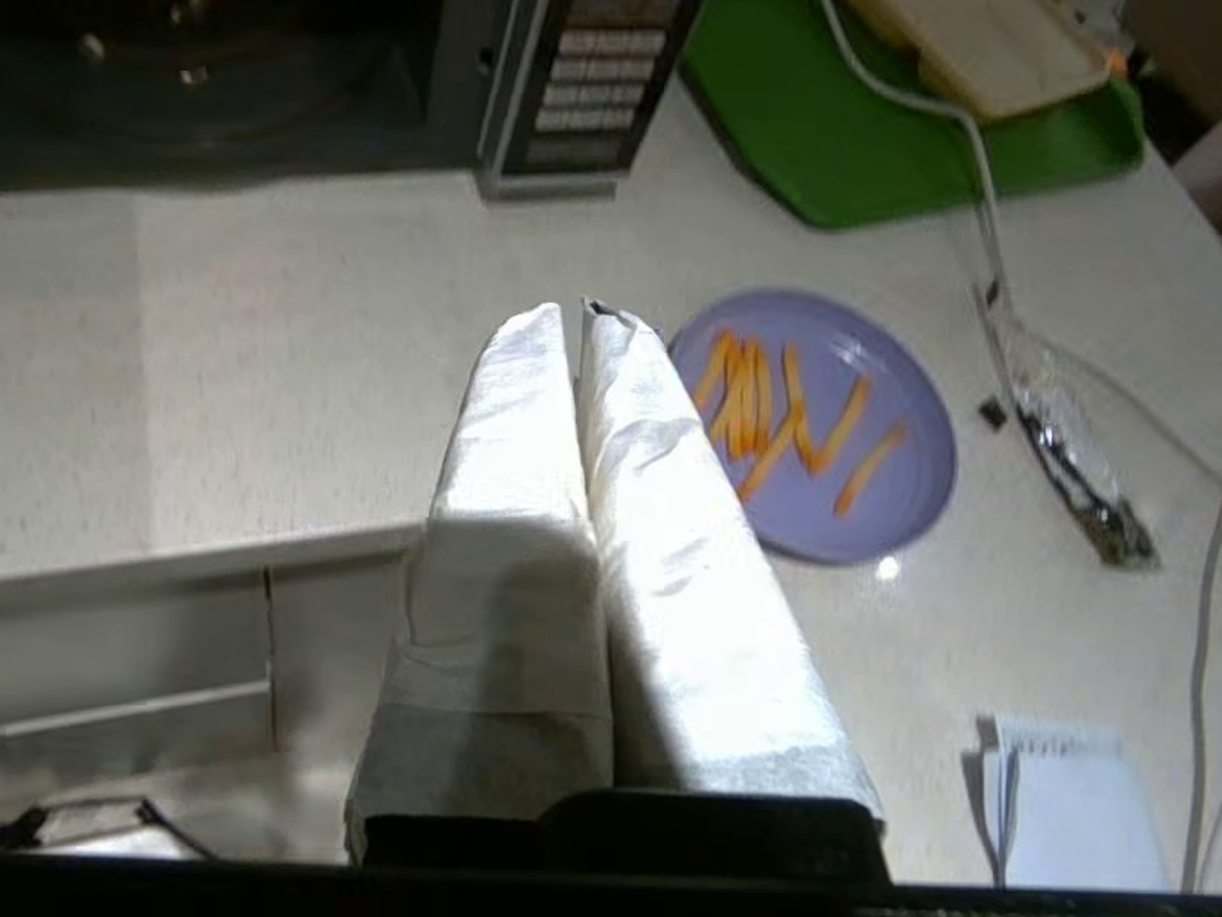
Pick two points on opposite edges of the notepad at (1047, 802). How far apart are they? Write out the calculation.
Actual span ~ 10.1 cm
Edge pixels: (968, 800), (1148, 805)
Span in pixels = sqrt((1148 - 968)**2 + (805 - 800)**2) = 180 px
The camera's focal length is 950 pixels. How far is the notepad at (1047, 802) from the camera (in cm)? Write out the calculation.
Depth = focal length * actual span / span in pixels = 950 * 10.1 / 180 = 53.3 cm
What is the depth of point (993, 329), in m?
0.689
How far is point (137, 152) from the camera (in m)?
0.601
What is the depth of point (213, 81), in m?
0.615
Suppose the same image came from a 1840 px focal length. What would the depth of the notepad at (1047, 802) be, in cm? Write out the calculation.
Depth = focal length * actual span / span in pixels = 1840 * 10.1 / 180 = 103.2 cm
